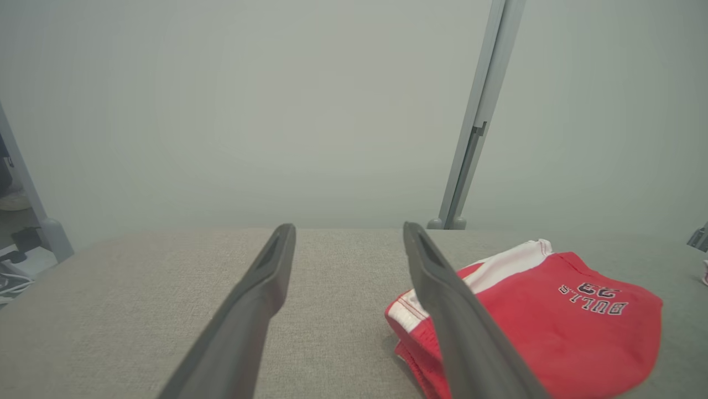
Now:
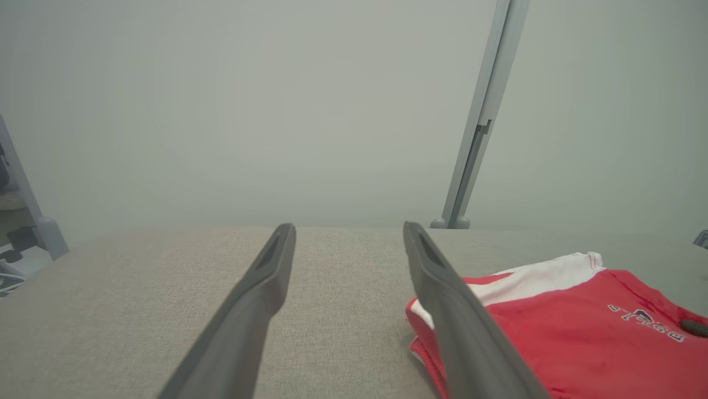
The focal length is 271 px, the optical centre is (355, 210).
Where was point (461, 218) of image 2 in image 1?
[457, 218]
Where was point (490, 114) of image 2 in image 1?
[486, 116]
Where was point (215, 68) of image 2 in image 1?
[216, 73]
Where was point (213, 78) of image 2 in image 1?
[213, 82]
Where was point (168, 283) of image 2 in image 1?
[172, 283]
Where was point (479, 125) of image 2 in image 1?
[474, 127]
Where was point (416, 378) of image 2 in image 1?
[406, 372]
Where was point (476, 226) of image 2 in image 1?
[472, 226]
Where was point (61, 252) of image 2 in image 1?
[67, 254]
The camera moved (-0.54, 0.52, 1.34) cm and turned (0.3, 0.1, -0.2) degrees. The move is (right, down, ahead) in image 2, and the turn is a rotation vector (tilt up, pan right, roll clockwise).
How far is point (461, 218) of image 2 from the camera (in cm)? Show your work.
In image 1: (457, 218)
Lens distortion: small
Without the rotation = (457, 218) rotated by (-0.3, -0.1, 0.2) degrees = (456, 220)
Shift in x = 456 - 461 = -5 px, too small to triangulate
Depth ~ 76.3 cm
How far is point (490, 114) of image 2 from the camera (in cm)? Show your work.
In image 1: (486, 116)
Lens distortion: small
Without the rotation = (486, 116) rotated by (-0.3, -0.1, 0.2) degrees = (486, 118)
Shift in x = 486 - 490 = -4 px, too small to triangulate
Depth ~ 63.9 cm
